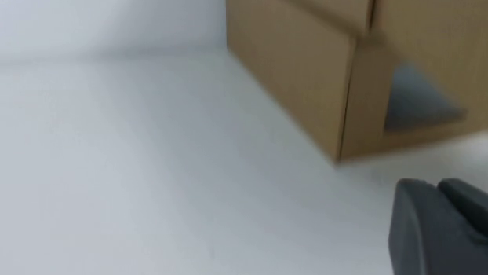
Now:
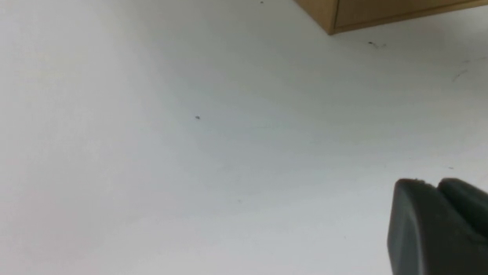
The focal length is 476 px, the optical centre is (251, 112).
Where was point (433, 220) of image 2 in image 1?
on the gripper
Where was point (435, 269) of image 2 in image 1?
on the gripper
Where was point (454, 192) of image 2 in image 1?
on the gripper
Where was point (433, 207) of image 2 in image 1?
on the gripper
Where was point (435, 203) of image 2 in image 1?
on the gripper
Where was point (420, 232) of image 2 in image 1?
on the gripper
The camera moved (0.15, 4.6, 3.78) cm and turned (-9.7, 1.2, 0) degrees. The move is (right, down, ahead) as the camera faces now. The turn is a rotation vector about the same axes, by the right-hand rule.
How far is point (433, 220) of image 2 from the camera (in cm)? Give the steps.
Match in image 1: it moves with the camera, so can't triangulate
Depth ~ 9.3 cm
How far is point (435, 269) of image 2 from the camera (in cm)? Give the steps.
Match in image 1: it moves with the camera, so can't triangulate
Depth ~ 7.6 cm
